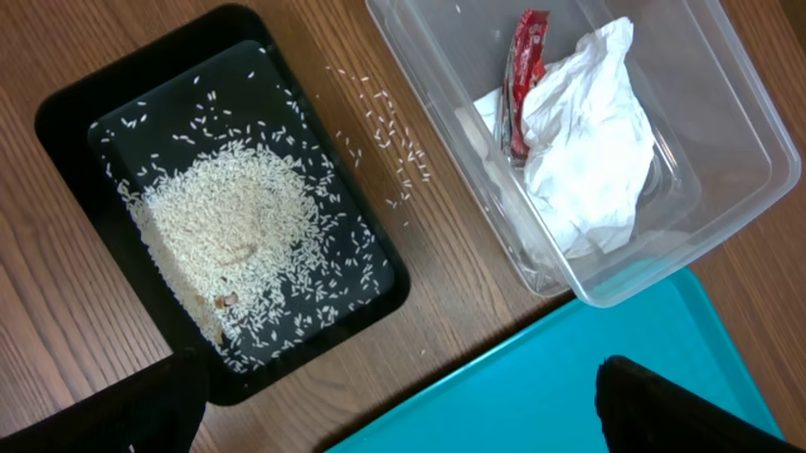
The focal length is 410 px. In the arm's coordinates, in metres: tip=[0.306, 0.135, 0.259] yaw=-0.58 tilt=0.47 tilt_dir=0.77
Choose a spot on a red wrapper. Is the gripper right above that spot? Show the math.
Red wrapper: pixel (524, 67)
Going straight down, the gripper lands at: (369, 267)
Error right in the image ~ 0.125 m
Error up in the image ~ 0.172 m
Image right, in the arm's axes = (cos(yaw), sin(yaw)) = (cos(-0.58), sin(-0.58)) = (0.836, -0.548)
Image up, in the arm's axes = (-sin(yaw), cos(yaw)) = (0.548, 0.836)
Move = error right * image right + error up * image up = 0.125 * (0.836, -0.548) + 0.172 * (0.548, 0.836) = (0.199, 0.075) m
Goal = tip + move = (0.306, 0.135) + (0.199, 0.075) = (0.505, 0.210) m
Length of the move = sqrt(0.199**2 + 0.075**2) = 0.213 m
Lined up (within 0.02 m)? 0.213 >= 0.02, so no
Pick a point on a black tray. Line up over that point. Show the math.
Black tray: pixel (132, 81)
Going straight down, the gripper lands at: (369, 267)
Error right in the image ~ -0.194 m
Error up in the image ~ 0.152 m
Image right, in the arm's axes = (cos(yaw), sin(yaw)) = (cos(-0.58), sin(-0.58)) = (0.836, -0.548)
Image up, in the arm's axes = (-sin(yaw), cos(yaw)) = (0.548, 0.836)
Move = error right * image right + error up * image up = -0.194 * (0.836, -0.548) + 0.152 * (0.548, 0.836) = (-0.079, 0.233) m
Goal = tip + move = (0.306, 0.135) + (-0.079, 0.233) = (0.227, 0.368) m
Length of the move = sqrt((-0.079)**2 + 0.233**2) = 0.246 m
Lined up before moving (within 0.02 m)? 0.246 >= 0.02, so no
